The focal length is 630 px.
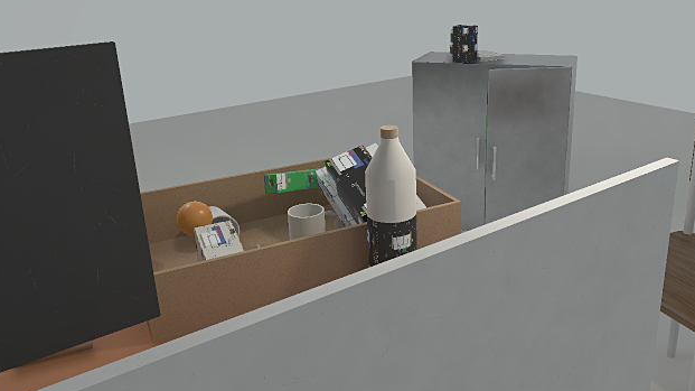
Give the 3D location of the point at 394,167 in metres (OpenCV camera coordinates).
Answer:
(0.079, -0.047, 1.041)

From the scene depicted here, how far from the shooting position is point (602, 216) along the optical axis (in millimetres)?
822

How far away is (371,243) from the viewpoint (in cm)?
110.7

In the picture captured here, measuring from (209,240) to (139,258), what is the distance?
310 millimetres

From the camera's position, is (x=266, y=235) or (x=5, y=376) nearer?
(x=5, y=376)

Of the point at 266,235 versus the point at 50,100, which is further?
the point at 266,235

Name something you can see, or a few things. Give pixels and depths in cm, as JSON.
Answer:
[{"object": "bottle", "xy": [391, 199], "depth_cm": 105.1}, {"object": "box", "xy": [291, 180], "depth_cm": 135.5}]

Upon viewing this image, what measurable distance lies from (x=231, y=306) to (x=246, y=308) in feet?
0.09

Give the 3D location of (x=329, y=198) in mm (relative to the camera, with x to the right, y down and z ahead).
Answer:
(-38, 7, 1362)

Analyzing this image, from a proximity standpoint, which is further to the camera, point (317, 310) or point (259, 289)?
point (259, 289)

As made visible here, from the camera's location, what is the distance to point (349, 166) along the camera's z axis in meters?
1.28

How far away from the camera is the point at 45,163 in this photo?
2.494 ft

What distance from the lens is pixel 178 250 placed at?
4.479ft

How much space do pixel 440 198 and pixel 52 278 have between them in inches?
29.16

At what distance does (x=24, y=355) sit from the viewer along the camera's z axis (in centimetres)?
81.3

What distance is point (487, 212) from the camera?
9.454 feet

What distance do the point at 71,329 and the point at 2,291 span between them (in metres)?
0.10

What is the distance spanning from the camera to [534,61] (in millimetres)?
2798
